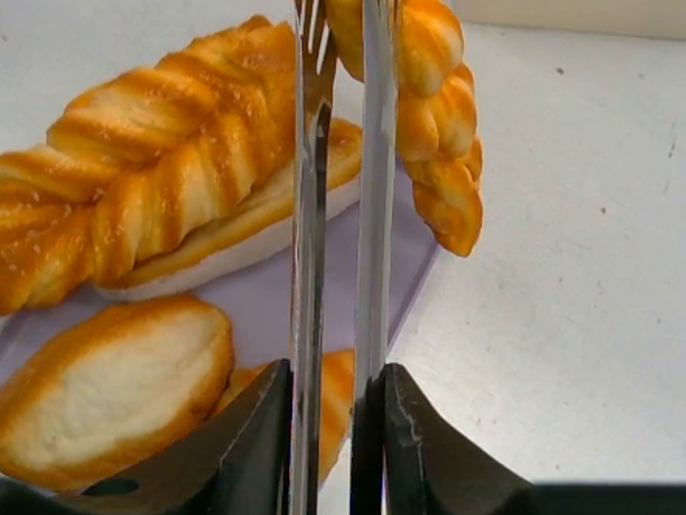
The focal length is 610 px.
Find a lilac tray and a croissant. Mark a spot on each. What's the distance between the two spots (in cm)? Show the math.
Lilac tray: at (254, 294), depth ~ 41.1 cm
Croissant: at (153, 154), depth ~ 34.2 cm
Offset in the image plane ~ 8.9 cm
Depth offset = 41.1 - 34.2 = 6.9 cm
Distance = sqrt(offset in the image plane**2 + depth offset**2) = sqrt(8.9**2 + 6.9**2) = 11.3 cm
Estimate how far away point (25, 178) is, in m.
0.319
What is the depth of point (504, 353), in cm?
43.4
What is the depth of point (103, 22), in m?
0.444
